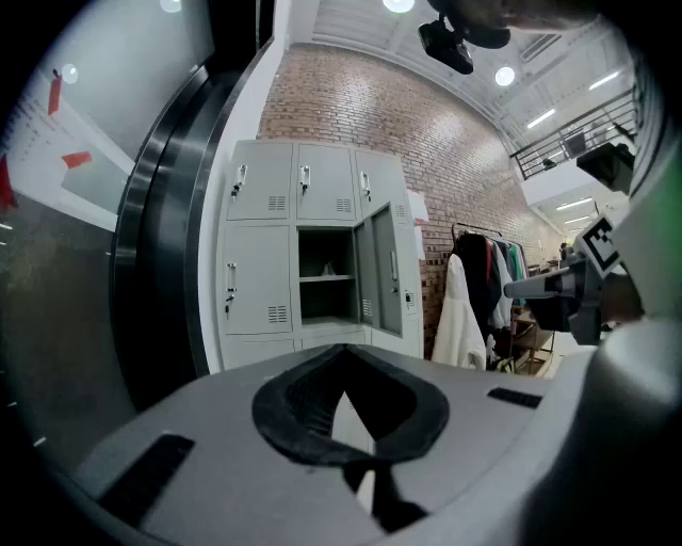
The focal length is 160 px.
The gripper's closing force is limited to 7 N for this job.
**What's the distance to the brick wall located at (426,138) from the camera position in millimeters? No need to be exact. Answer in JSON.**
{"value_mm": 1557}

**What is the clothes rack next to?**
The clothes rack is next to the grey metal lockers.

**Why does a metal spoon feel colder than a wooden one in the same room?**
Metal conducts heat away from your hand faster than wood does.

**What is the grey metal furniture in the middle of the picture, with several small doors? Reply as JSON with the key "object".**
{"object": "lockers"}

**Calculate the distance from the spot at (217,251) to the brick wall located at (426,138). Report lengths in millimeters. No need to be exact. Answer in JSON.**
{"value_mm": 2467}

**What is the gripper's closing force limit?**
7 N

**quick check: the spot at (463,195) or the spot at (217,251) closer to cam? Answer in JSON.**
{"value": "spot at (217,251)"}

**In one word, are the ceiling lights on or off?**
On

